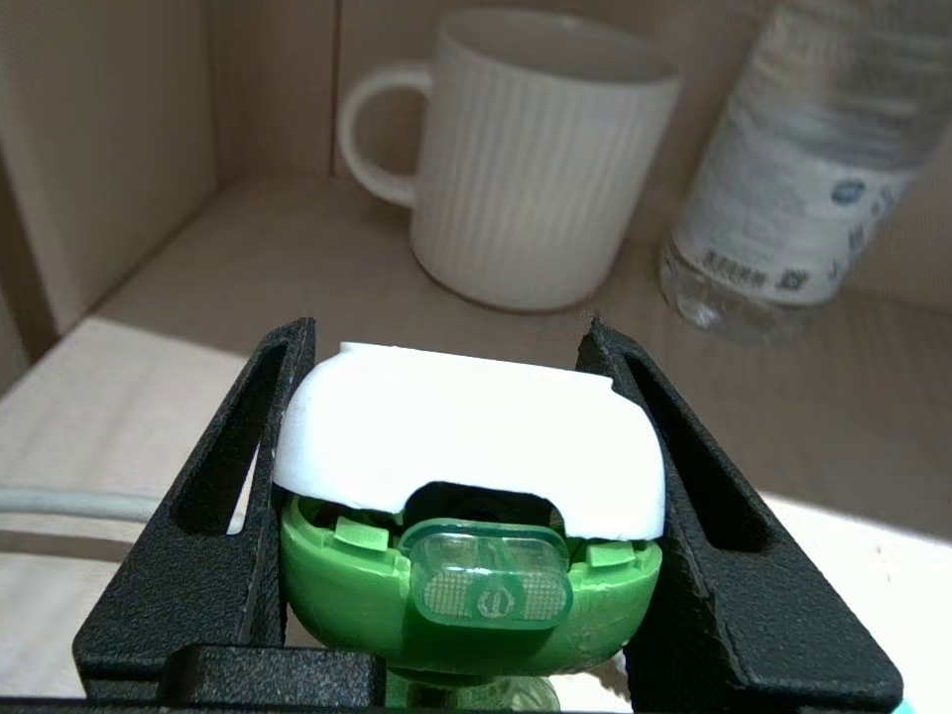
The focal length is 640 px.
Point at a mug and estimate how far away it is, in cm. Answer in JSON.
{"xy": [548, 90], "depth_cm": 21.4}
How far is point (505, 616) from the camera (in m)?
0.065
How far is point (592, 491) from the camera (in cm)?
7.1
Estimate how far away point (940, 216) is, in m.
0.290
